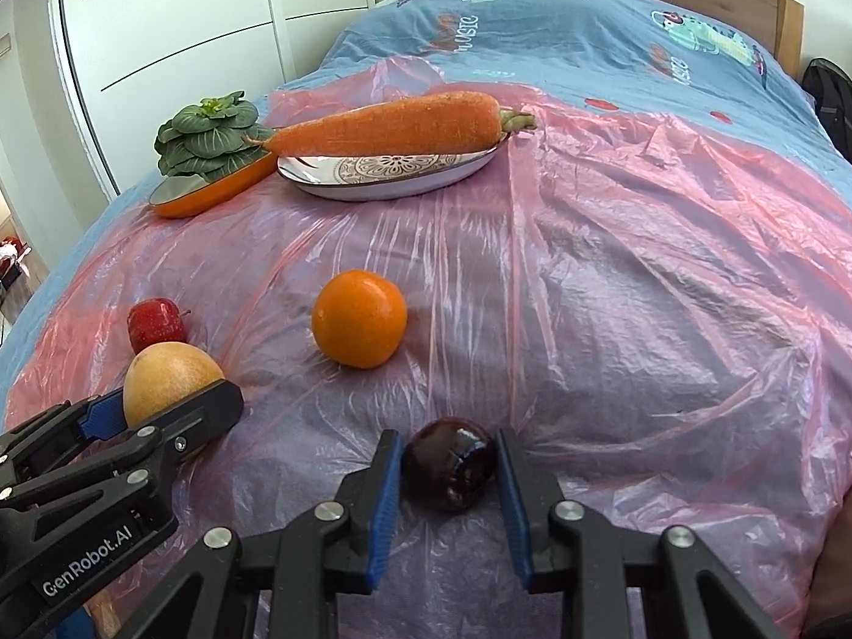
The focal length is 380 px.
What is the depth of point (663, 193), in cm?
19.9
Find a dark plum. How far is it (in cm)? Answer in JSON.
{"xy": [450, 463], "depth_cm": 10.5}
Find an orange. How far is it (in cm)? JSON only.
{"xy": [360, 318], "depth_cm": 13.1}
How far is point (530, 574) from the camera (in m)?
0.06
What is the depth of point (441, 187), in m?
0.23
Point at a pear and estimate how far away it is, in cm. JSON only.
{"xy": [172, 376], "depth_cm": 11.3}
